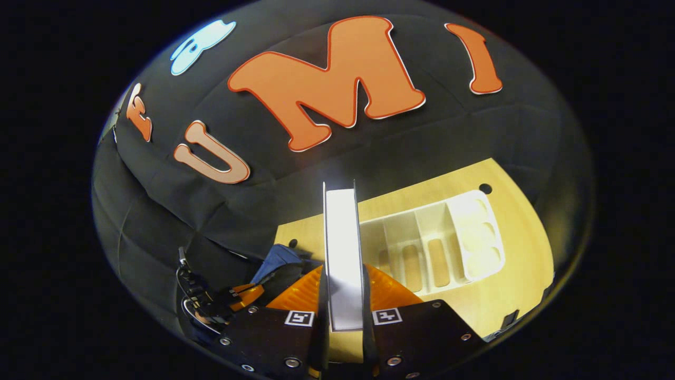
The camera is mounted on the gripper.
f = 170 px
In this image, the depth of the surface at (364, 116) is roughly 0.343 m.
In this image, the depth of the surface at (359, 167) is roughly 0.506 m.
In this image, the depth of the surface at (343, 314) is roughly 0.108 m.
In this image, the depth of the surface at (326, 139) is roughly 0.400 m.
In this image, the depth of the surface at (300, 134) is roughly 0.377 m.
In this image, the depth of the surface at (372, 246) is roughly 0.505 m.
